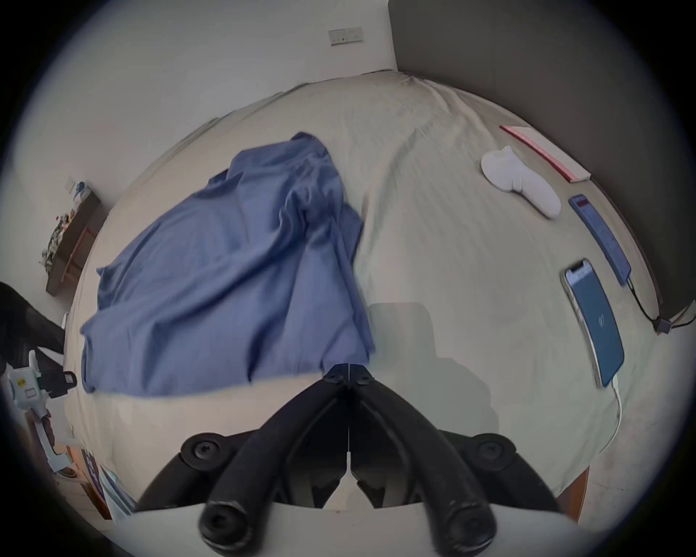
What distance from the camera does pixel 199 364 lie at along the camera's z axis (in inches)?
6.20

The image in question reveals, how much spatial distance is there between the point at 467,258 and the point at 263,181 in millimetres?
264

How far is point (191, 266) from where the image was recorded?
0.732 feet

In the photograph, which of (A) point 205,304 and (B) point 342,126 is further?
(B) point 342,126

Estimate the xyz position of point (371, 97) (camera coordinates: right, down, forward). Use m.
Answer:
(0.068, -0.524, 0.441)

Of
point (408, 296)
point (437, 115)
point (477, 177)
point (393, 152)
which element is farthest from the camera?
point (437, 115)

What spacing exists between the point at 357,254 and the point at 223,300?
0.473ft

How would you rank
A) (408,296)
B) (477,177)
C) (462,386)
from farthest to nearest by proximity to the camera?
(477,177) > (408,296) > (462,386)

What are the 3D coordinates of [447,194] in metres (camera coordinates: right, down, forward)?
(0.117, -0.099, 0.212)

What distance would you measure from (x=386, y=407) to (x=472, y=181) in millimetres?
277

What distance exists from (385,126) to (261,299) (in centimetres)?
37.3

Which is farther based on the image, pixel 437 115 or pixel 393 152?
pixel 437 115

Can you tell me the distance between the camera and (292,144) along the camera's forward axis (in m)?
0.276

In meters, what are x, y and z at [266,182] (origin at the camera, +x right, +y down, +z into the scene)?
(-0.109, -0.128, 0.242)

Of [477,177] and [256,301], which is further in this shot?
[477,177]

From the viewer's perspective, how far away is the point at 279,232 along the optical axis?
0.187 meters

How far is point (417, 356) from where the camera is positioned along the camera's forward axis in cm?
14.0

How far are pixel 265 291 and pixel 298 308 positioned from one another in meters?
0.042

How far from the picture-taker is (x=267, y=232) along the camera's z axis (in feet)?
0.674

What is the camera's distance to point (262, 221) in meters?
0.214

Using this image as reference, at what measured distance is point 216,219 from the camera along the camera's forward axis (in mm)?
258

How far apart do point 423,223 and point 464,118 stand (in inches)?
15.00

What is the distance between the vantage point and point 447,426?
0.363ft
